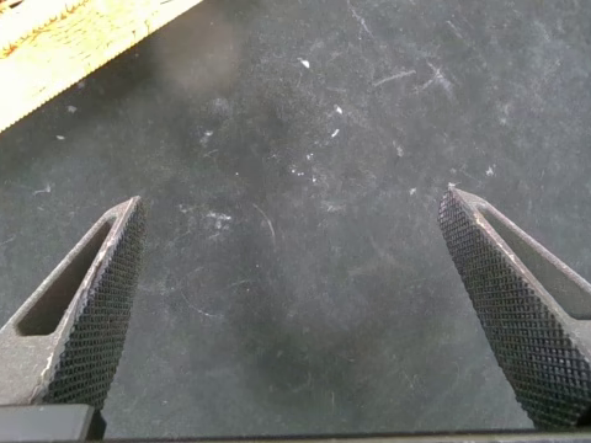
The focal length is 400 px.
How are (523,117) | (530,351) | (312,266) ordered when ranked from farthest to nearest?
(523,117) > (312,266) > (530,351)

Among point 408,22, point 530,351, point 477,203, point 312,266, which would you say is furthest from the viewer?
point 408,22

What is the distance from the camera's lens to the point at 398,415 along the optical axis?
0.838 ft

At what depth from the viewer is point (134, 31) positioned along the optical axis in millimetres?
219

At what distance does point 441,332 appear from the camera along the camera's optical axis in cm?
27.0

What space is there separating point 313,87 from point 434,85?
0.09 meters

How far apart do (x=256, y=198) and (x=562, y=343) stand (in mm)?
184

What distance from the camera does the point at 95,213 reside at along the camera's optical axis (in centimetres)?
21.7

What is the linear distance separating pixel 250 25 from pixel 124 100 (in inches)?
3.66

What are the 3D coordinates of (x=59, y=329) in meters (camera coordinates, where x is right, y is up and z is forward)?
(-0.045, -0.021, 0.072)

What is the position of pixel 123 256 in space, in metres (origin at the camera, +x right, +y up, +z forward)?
(-0.044, -0.009, 0.099)

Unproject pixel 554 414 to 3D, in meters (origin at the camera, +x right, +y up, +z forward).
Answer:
(0.050, -0.037, 0.081)

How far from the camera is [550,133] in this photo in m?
0.31

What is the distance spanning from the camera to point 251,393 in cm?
23.3

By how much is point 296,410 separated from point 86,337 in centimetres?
19.0

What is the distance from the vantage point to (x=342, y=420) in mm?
245

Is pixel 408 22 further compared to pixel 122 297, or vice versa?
pixel 408 22

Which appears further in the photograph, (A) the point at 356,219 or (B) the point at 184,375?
(A) the point at 356,219

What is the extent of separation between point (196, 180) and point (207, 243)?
0.04 metres

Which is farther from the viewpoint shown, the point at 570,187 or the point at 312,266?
the point at 570,187

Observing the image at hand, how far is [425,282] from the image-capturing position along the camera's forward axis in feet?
0.88

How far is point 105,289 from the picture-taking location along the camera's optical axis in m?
0.09
